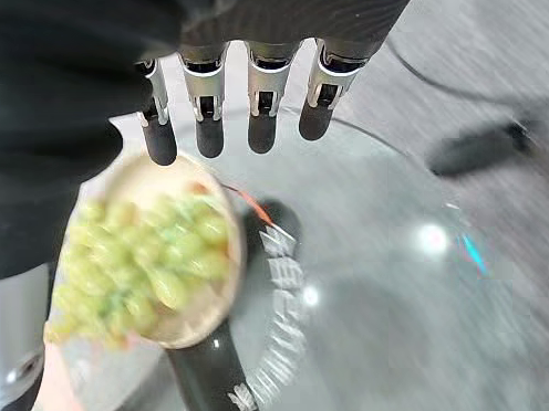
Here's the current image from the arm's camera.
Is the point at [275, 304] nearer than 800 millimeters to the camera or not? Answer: Yes.
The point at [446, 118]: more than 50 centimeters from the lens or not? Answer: Yes.
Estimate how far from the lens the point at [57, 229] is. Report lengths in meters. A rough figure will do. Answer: About 0.06 meters.
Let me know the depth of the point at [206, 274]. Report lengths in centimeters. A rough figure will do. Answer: About 28 centimeters.
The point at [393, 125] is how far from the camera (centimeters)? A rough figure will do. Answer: About 69 centimeters.
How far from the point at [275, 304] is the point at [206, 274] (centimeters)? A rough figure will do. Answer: About 10 centimeters.
